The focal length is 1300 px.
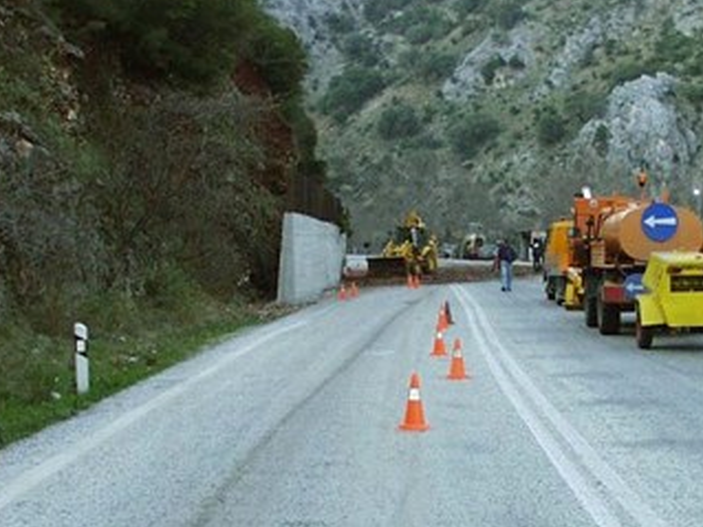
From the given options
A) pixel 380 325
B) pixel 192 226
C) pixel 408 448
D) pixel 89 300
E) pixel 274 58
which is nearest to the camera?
pixel 408 448

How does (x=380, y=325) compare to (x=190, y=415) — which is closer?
(x=190, y=415)

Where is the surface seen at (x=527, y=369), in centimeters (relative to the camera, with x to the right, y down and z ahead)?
(238, 143, 1750)

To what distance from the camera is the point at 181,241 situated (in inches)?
1308

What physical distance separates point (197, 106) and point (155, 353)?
14.6 metres

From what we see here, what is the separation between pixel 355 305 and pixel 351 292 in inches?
314

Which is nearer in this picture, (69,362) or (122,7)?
(69,362)

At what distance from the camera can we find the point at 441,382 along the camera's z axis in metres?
15.9

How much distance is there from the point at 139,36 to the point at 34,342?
19654 mm

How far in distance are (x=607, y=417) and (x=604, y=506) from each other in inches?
168

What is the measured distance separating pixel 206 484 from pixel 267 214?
33.1 meters

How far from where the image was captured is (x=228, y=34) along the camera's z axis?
1599 inches

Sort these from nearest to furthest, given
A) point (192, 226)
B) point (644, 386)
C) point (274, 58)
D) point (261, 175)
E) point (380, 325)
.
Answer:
point (644, 386) → point (380, 325) → point (192, 226) → point (261, 175) → point (274, 58)

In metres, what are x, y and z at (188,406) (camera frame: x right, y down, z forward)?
(-1.71, 1.51, 14.05)

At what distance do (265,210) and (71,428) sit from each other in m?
29.5

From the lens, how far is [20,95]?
990 inches

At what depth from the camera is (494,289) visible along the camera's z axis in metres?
50.0

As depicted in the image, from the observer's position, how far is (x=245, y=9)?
44.9 meters

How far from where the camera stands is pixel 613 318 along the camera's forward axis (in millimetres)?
24077

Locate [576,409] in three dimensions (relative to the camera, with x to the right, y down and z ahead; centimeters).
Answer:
(228, 148, 1312)

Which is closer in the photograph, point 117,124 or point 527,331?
point 527,331

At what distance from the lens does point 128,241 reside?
3004 centimetres

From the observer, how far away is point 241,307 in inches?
1401
